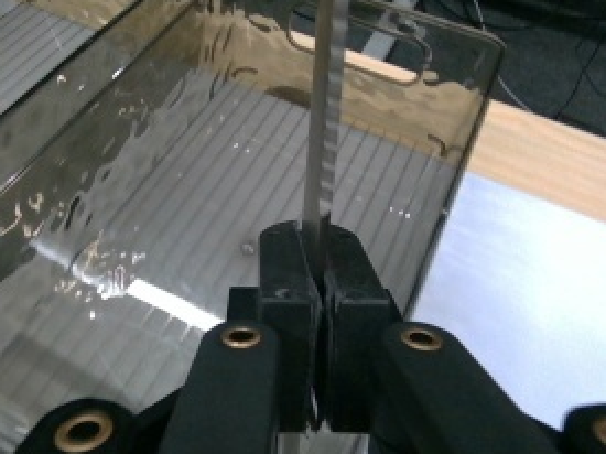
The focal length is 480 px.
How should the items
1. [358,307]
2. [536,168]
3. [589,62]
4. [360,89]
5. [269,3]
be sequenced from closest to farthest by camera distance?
[358,307]
[269,3]
[360,89]
[536,168]
[589,62]

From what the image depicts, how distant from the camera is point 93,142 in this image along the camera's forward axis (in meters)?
0.207

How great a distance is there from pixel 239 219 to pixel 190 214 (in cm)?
2.6

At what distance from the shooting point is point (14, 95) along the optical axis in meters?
0.285

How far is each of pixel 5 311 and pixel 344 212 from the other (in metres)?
0.175

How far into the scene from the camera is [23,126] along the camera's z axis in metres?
0.196

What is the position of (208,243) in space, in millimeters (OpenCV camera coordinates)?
(-50, 9, 248)

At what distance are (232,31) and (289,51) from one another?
0.037m

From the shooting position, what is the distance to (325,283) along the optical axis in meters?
0.087

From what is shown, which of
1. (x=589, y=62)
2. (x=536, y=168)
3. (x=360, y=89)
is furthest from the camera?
(x=589, y=62)

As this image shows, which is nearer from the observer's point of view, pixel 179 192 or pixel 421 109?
pixel 179 192

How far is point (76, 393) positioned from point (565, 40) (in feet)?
5.606

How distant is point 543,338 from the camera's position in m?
0.243

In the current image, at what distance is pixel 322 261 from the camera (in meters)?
0.091

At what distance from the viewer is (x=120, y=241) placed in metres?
0.241

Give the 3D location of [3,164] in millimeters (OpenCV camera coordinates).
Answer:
(-129, -27, 193)

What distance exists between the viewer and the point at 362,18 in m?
0.259

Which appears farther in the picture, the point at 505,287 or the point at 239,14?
the point at 239,14

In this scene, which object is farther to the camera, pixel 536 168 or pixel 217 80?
pixel 536 168

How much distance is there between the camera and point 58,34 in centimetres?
32.1

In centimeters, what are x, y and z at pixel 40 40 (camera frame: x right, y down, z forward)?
(-18.3, -13.0, 31.5)

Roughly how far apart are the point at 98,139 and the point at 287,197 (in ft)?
0.348

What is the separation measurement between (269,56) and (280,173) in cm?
8.0
